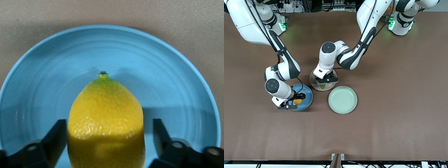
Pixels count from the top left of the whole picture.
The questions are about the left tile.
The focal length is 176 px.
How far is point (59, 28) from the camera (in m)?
0.166
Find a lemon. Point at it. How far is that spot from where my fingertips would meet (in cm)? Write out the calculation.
Where the fingertips would meet: pixel (110, 123), depth: about 16.4 cm
Lemon: pixel (106, 121), depth: about 11.3 cm
Forward = object depth - fingertip depth = 11.3 - 16.4 = -5.1 cm
Right of the fingertips: about 0.1 cm
Down from the fingertips: about -2.0 cm
Straight-line distance = sqrt(forward^2 + right^2 + down^2) = sqrt((-5.1)^2 + 0.1^2 + (-2.0)^2) = 5.5 cm
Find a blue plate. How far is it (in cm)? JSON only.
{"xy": [35, 73], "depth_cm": 16.0}
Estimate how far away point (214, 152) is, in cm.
9.8
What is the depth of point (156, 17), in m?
0.157
